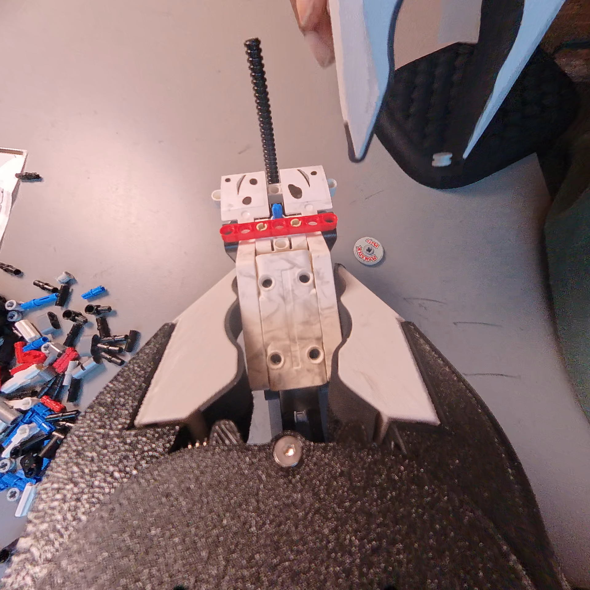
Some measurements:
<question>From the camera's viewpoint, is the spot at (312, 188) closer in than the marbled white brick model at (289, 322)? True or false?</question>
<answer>false</answer>
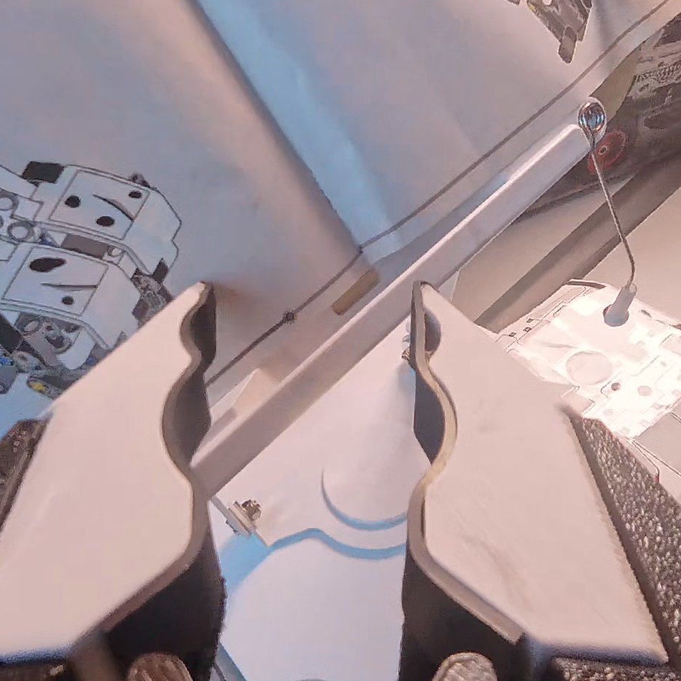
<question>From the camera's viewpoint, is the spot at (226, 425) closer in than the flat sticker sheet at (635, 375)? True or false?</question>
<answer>true</answer>
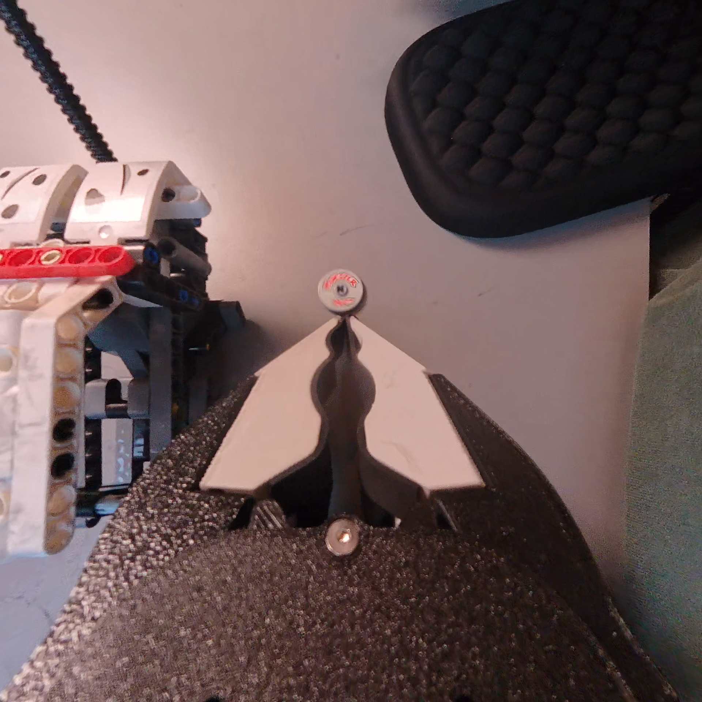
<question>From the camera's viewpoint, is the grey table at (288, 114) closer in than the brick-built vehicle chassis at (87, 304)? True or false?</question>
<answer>false</answer>
